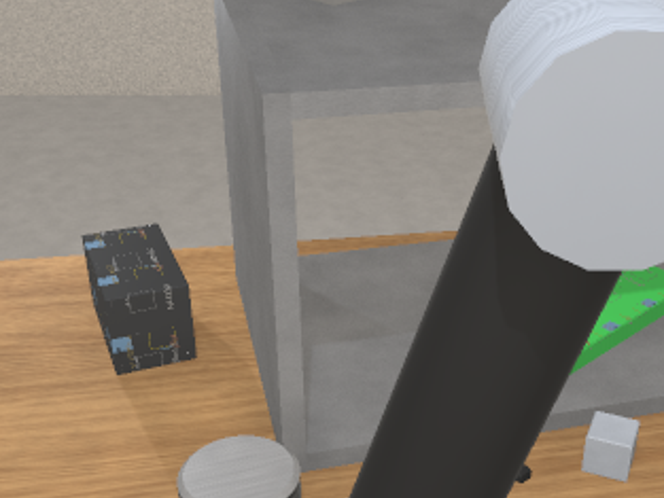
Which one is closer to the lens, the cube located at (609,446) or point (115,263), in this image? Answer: The cube located at (609,446).
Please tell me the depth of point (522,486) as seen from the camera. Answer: ~28.4 inches.
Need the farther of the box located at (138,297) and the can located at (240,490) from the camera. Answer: The box.
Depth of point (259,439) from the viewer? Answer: ~28.6 inches.
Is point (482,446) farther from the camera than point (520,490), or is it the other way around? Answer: Point (520,490).
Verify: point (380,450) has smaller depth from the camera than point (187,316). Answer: Yes.
